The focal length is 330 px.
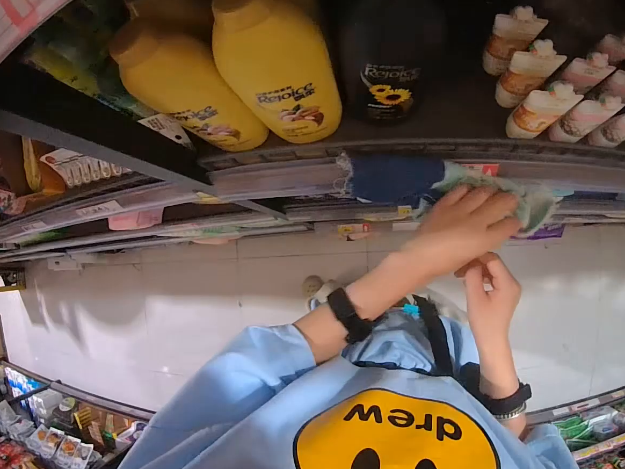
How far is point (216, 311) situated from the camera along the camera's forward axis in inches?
59.68

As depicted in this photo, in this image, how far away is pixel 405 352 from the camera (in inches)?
16.32

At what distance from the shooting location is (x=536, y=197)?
1.046 ft

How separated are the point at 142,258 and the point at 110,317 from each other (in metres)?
0.514

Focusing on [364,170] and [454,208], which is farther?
[364,170]

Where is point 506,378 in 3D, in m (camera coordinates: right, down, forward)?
(0.221, 0.167, 0.309)

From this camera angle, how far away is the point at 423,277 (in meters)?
0.335

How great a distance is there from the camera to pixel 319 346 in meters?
0.339

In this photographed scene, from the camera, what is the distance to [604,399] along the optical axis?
1.017 m

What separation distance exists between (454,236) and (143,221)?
2.076 ft

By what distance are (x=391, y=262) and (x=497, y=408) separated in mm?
217

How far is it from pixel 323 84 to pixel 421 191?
165mm

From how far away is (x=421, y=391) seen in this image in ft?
0.982

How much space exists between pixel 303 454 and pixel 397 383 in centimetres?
14.7

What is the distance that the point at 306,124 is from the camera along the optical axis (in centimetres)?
28.3

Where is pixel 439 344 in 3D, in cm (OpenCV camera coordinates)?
(18.6, 16.4, 44.9)

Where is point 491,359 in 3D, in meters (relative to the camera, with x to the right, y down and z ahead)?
(0.199, 0.141, 0.315)

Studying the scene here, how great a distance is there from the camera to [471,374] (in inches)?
14.68

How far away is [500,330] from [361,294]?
0.537 feet
